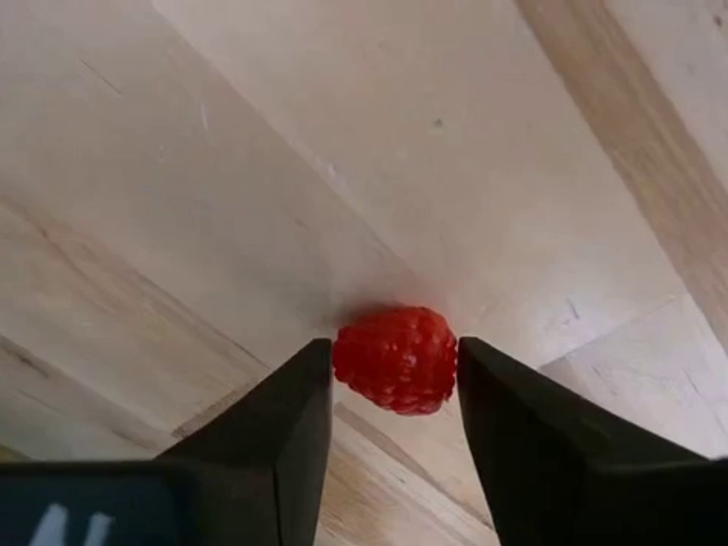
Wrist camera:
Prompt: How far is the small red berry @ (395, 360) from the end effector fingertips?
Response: 0.7 centimeters.

